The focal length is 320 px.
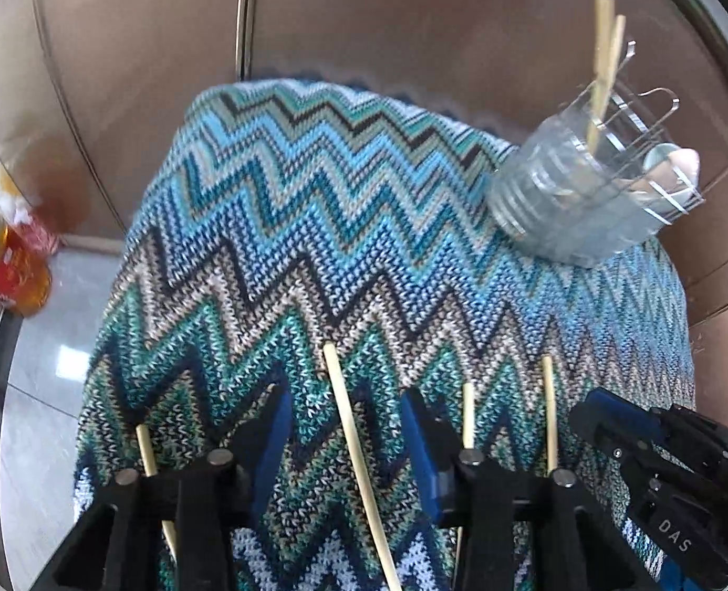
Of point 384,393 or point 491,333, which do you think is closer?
point 384,393

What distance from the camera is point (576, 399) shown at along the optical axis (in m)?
0.179

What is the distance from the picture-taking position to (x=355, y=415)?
0.467ft

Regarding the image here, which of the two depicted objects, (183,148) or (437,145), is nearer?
(183,148)

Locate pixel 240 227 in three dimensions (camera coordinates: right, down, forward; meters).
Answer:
(-0.066, -0.037, 0.161)

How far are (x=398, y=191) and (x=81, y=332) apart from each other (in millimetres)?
713

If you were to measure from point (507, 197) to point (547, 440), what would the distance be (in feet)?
0.528

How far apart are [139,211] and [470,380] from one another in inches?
8.06

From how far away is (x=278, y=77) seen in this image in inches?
9.54

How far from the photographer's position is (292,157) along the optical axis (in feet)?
0.633

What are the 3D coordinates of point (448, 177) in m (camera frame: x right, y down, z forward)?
(0.064, -0.088, 0.225)

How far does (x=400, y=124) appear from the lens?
0.238m

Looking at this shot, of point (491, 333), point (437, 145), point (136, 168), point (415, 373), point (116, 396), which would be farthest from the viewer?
point (136, 168)

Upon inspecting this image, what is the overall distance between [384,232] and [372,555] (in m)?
0.175

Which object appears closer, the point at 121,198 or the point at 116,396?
the point at 116,396

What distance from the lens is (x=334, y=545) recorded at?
115mm

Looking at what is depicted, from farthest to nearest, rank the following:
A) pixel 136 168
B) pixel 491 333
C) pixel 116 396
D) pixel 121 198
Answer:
pixel 121 198, pixel 136 168, pixel 491 333, pixel 116 396

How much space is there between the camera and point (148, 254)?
13.5cm

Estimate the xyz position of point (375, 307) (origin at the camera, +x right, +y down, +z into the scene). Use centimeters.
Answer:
(0.6, 0.6, 16.6)

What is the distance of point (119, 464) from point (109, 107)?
0.381m

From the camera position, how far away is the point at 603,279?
23.8 cm

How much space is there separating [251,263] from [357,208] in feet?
0.238

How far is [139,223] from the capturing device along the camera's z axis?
0.139m
